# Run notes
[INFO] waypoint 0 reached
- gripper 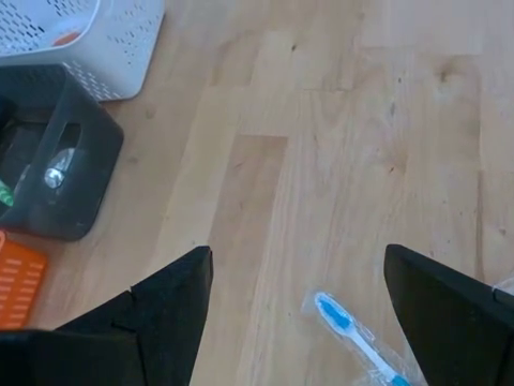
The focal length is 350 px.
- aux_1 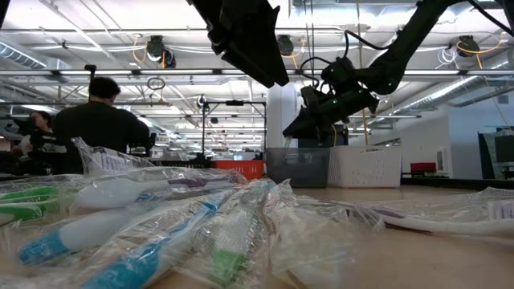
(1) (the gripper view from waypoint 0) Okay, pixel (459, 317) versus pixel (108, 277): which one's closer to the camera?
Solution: Pixel (459, 317)
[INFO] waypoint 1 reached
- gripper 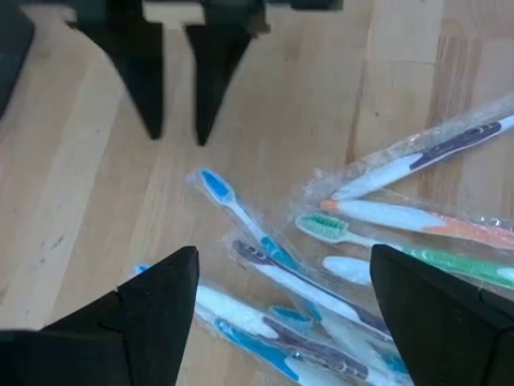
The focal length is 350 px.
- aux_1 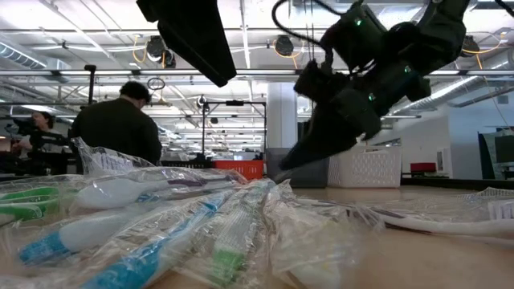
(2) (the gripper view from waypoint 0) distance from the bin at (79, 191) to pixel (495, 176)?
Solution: 12.5 inches
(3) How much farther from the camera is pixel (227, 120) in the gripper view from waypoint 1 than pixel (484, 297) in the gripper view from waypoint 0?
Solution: 7.5 inches
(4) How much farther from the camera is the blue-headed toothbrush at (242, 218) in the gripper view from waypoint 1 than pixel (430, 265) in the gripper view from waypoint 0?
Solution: 5.9 inches
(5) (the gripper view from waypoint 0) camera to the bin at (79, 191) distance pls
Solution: 11.6 inches
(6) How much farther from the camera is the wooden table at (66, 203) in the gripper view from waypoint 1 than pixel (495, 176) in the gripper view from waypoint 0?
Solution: 1.8 inches
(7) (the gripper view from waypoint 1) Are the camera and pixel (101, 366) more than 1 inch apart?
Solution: Yes
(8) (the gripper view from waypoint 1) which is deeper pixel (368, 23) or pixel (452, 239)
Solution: Pixel (368, 23)
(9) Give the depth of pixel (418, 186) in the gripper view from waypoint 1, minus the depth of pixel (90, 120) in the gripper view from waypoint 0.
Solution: -3.0 inches
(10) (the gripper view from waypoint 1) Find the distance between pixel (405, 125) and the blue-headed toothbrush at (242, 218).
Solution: 4.9 inches
